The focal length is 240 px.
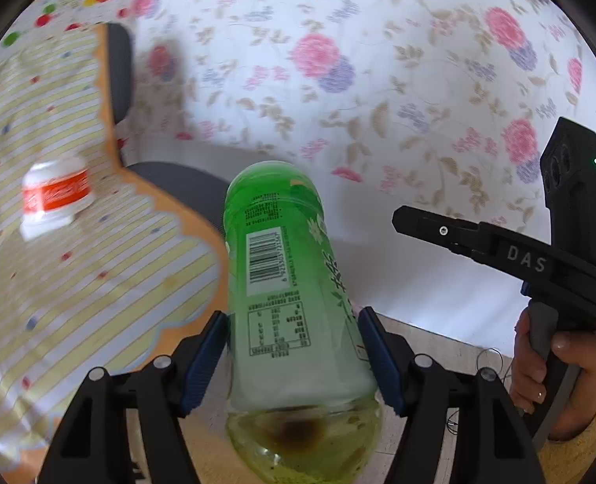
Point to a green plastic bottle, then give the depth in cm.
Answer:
[288,304], 9.4 cm

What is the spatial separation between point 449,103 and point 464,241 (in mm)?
446

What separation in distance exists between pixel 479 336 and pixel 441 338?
169mm

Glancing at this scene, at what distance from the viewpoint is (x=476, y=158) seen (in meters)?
0.41

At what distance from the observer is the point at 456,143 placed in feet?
1.35

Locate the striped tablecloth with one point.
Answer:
(76, 284)

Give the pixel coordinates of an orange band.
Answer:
(54,198)

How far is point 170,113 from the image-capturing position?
0.60 meters

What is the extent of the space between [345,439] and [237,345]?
0.182ft

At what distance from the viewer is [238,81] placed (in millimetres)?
493

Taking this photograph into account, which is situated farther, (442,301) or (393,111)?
(442,301)

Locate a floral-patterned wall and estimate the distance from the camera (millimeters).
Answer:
[371,88], 418 millimeters

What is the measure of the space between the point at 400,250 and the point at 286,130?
1.397 feet

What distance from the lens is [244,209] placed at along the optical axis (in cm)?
13.5

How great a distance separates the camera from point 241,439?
6.4 cm

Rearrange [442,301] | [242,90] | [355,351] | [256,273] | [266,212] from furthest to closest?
[442,301] → [242,90] → [266,212] → [256,273] → [355,351]

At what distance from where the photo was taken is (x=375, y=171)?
0.52 metres

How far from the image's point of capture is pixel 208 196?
0.962ft

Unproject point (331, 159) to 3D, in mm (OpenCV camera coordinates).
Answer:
(80, -194, 544)

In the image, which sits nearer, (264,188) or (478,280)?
(264,188)

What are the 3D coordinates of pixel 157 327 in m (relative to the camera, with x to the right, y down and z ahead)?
(-0.121, 0.072, 0.174)
